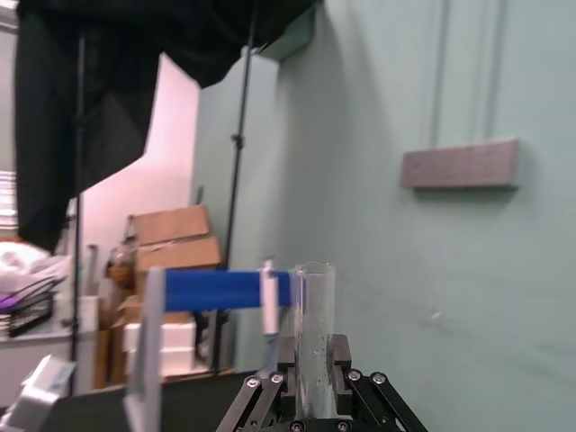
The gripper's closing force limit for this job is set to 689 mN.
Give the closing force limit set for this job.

689 mN

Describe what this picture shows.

A black gripper holds a clear tube upright in front of a pale green wall, with a blue bar, stacked cardboard boxes and black cloth on stands to the left.

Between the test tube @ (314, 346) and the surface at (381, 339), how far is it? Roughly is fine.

86 centimetres

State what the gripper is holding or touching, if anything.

It is holding a clear, upright tube.

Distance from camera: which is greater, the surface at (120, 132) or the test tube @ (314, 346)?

the surface at (120, 132)

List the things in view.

Gripper, clear tube, blue bar, cardboard boxes, black cloth, stand poles, green wall

